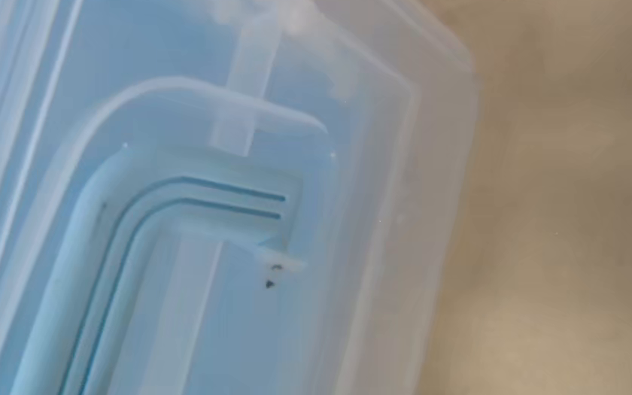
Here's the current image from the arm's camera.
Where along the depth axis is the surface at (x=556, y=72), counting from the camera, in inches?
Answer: about 7.8 in
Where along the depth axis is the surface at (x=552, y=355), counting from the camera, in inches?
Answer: about 6.8 in
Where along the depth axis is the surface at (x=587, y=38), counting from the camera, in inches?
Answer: about 7.8 in
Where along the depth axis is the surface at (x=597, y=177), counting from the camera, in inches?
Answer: about 7.2 in
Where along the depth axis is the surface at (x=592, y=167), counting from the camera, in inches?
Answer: about 7.2 in
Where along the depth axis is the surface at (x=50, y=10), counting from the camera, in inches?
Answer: about 3.4 in
